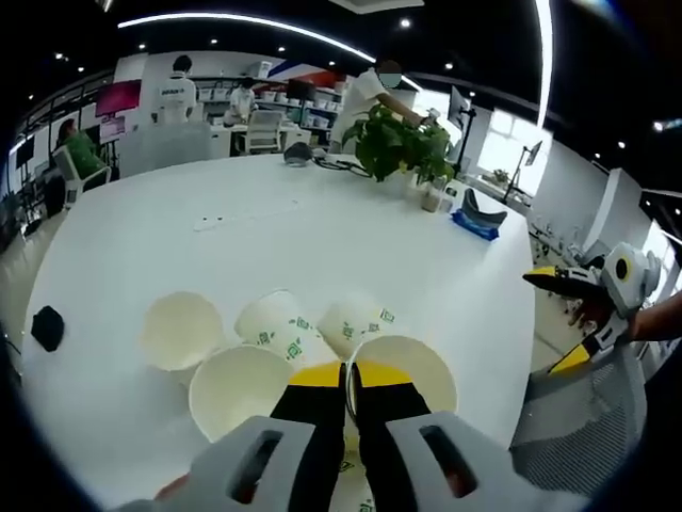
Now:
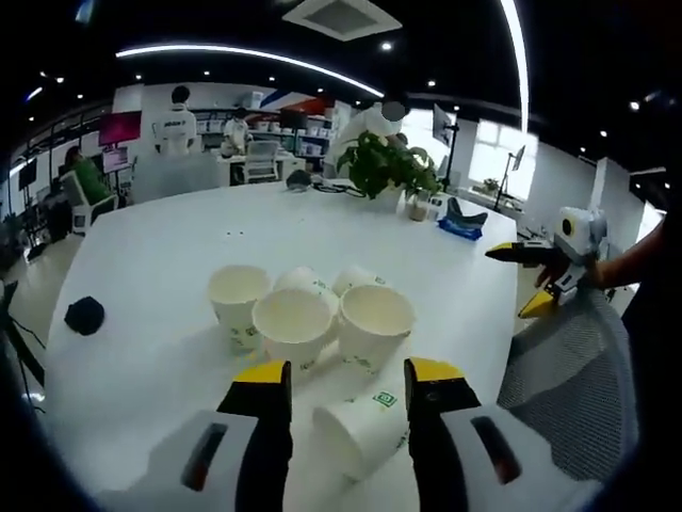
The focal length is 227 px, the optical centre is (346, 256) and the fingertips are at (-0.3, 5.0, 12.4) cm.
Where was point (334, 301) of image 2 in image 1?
[321, 351]
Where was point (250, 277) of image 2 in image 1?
[198, 312]
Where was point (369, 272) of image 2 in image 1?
[373, 301]
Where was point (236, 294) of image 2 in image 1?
[178, 342]
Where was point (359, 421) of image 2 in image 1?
out of view
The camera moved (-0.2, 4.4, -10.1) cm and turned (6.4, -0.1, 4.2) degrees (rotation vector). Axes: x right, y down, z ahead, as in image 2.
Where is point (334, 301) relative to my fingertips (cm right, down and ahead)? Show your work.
In image 1: (321, 351)
Lens distortion: small
Corrected for the turn = (321, 351) rotated by (-6.4, 0.1, -4.2) degrees = (328, 384)
Shift in y = 384 - 301 = 83 px
Pixels from centre = 384 - 256 = 128 px
Depth = (focal length · move down - pixels from centre · move ahead) / shift = (227 · 4.4 - 128 · (-10.1)) / 83 = (998.8 - (-1292.8)) / 83 = 2291.6 / 83 = 27.6 cm
Right of the camera = (x - centre x) · depth / focal length = (334 - 346) · 27.6 / 227 = -1.5 cm
Down from the camera = (y - centre y) · depth / focal length = (301 - 256) · 27.6 / 227 = 5.5 cm
From the fingertips = (right, down, depth) - fingertips = (-1.5, 5.5, 27.6) - (-0.3, 5.0, 12.4) = (-1.2, 0.5, 15.2) cm
If I closed now, would that point be between the fingertips? no
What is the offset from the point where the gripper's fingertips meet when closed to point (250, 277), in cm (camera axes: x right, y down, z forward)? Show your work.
In image 1: (198, 312)
Lens distortion: too large to triangulate
Depth by eye ≈ 23.7 cm
Right of the camera ≈ -10.7 cm
Down from the camera ≈ 2.4 cm
From the fingertips = (right, down, depth) - fingertips = (-10.7, 2.4, 23.7) - (-0.3, 5.0, 12.4) = (-10.4, -2.6, 11.3) cm
If I closed now, would that point be between the fingertips? no
